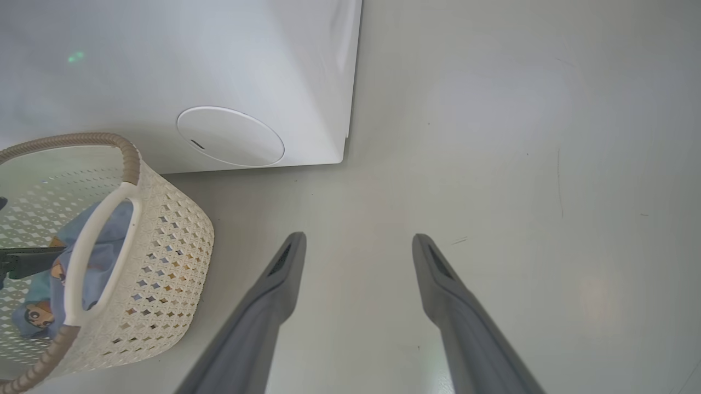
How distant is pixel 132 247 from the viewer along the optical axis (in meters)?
0.215

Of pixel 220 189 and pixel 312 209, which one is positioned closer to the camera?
pixel 312 209

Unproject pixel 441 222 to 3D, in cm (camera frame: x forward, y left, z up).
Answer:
(28.1, -9.7, -2.7)

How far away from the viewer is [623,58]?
0.311m

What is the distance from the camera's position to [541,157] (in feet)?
0.934

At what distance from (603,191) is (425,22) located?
0.335 metres

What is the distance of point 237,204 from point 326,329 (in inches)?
7.55

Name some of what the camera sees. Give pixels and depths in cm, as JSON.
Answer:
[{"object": "round cap", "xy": [229, 137], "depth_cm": 27.8}, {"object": "basket", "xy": [164, 245], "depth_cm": 24.9}]

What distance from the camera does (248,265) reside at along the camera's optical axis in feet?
1.014

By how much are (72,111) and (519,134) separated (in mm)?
467

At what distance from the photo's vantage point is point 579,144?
281 mm

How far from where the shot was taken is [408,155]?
1.058 feet

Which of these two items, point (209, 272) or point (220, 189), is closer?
point (209, 272)

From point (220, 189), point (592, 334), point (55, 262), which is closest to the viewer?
point (592, 334)

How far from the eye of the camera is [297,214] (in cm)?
32.3

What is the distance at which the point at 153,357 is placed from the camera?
0.287m

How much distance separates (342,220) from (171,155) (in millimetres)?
220

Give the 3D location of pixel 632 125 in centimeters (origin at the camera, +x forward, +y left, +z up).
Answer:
(27.6, -30.7, 7.7)
